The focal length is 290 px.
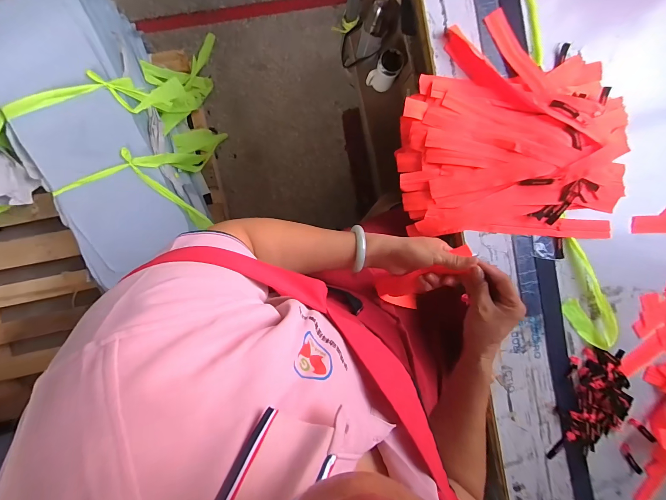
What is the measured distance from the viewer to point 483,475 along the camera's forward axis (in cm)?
41.1

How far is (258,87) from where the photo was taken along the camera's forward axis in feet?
3.869

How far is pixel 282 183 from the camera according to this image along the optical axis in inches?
48.11

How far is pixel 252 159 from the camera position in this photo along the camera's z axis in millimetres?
1199

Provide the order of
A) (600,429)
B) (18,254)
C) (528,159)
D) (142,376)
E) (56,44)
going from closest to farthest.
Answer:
(142,376)
(528,159)
(600,429)
(56,44)
(18,254)

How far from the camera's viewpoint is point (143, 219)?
3.081ft

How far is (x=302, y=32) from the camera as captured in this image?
1.164 metres

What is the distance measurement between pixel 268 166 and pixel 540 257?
3.275 ft

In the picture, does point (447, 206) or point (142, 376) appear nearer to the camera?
point (142, 376)

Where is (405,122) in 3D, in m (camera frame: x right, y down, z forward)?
(0.125, -0.220, 0.505)

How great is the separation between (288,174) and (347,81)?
45.5 centimetres

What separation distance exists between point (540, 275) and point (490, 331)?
0.237 m

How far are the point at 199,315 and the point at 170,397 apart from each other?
0.053m

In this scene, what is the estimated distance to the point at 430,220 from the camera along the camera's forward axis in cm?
52.0

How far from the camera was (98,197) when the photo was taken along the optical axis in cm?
91.4

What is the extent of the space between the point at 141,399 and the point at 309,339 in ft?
0.470

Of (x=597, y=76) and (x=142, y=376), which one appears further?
(x=597, y=76)

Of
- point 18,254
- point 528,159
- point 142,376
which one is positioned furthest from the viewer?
point 18,254

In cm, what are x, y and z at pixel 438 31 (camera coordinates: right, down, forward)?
(17.9, -37.1, 49.7)

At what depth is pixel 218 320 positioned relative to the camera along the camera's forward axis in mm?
198

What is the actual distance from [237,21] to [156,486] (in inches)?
57.26

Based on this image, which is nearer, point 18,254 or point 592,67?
point 592,67

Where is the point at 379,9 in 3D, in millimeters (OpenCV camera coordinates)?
(128, -667, 813)
